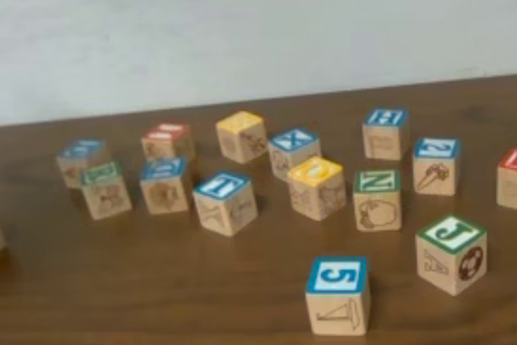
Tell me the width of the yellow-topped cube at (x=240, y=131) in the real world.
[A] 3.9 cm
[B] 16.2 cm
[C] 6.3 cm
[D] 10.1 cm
A

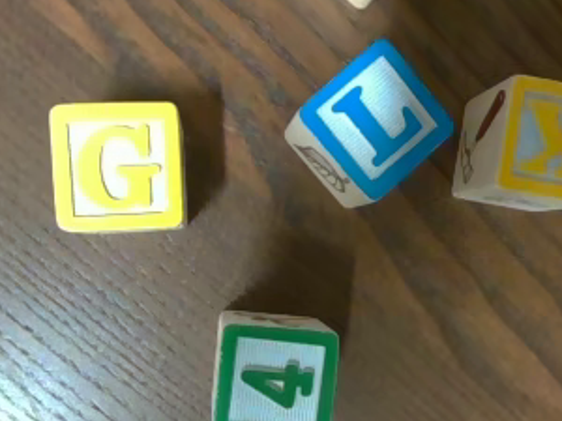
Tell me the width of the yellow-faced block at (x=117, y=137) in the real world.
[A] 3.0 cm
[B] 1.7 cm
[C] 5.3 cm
A

